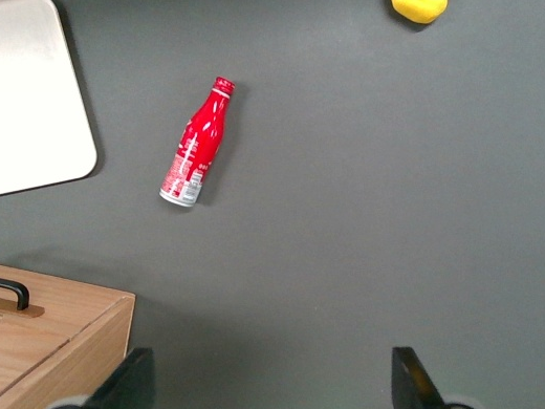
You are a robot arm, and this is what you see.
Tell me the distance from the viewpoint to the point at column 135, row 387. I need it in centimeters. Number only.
12.5
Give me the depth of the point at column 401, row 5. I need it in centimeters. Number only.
54.3
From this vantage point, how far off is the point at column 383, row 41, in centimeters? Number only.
57.4
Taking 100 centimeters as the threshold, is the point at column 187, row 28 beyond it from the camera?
nope
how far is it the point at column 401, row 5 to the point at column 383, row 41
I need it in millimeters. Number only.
51
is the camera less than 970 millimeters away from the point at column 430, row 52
yep
